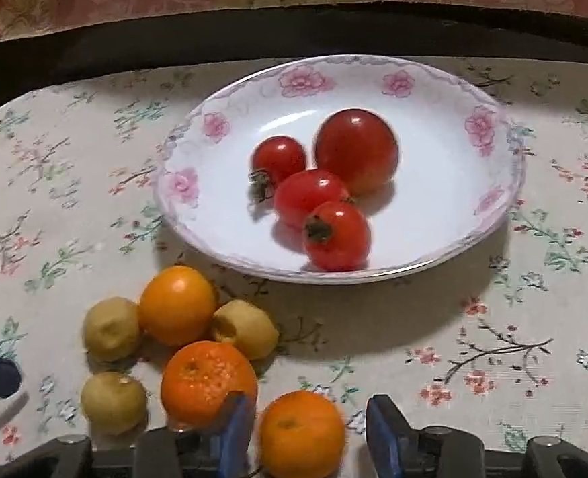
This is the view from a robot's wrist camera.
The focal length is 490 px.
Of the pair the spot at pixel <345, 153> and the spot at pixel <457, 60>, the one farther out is the spot at pixel <457, 60>.
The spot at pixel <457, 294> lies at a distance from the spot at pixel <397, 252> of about 33 mm.
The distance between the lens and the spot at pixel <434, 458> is 98 mm.
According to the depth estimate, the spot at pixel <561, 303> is 199 mm from the camera.
